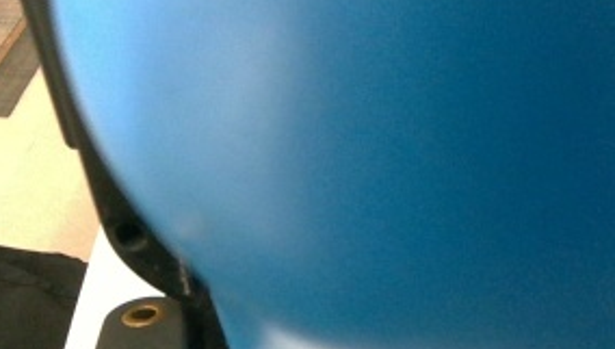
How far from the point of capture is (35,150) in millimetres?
1215

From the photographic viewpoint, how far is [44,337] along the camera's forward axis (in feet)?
1.160

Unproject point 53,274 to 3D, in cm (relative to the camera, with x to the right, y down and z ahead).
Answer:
(-20.9, 8.2, 39.1)

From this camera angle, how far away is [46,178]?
45.74 inches

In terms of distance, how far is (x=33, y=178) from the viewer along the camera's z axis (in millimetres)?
1161

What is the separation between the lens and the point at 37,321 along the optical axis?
358 mm

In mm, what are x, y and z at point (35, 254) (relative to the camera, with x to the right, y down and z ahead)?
(-232, 69, 408)

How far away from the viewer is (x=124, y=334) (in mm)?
79

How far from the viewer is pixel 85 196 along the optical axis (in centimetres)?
113.0

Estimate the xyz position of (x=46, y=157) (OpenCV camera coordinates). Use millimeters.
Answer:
(-648, -41, 1203)

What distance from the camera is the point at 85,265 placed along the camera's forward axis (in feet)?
1.354

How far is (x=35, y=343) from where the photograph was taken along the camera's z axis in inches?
13.79

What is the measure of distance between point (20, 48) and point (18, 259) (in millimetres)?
1299
